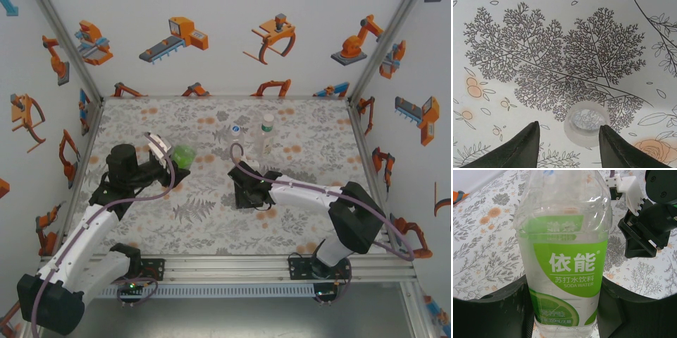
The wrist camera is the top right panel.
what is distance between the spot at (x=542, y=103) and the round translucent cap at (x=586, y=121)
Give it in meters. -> ~0.035 m.
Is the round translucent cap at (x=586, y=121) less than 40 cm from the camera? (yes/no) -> Yes.
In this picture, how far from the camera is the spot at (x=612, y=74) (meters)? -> ~0.157 m.
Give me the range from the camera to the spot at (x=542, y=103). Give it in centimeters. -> ~17.5 cm.
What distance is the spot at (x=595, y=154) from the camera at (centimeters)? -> ~18.5 cm.
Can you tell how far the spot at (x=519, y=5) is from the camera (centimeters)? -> ~15.1 cm.
